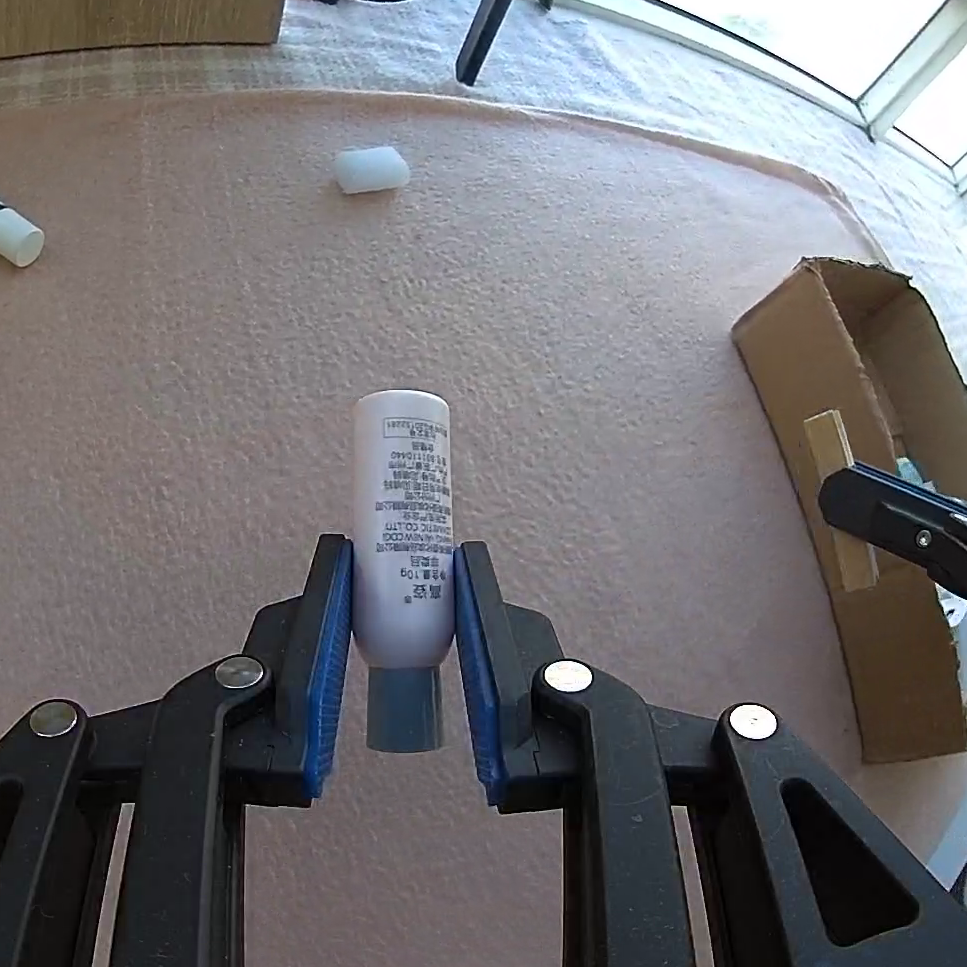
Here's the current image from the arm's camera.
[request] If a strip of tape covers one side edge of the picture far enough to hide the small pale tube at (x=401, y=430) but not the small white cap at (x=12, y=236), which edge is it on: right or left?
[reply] right
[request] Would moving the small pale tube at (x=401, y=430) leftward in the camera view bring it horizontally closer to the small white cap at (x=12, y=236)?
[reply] yes
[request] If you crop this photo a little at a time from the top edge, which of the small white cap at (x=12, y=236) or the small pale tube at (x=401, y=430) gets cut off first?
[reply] the small white cap
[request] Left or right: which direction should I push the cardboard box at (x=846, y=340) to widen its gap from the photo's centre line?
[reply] right
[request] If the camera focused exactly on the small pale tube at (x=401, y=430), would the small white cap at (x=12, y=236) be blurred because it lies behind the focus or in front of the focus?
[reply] behind the focus
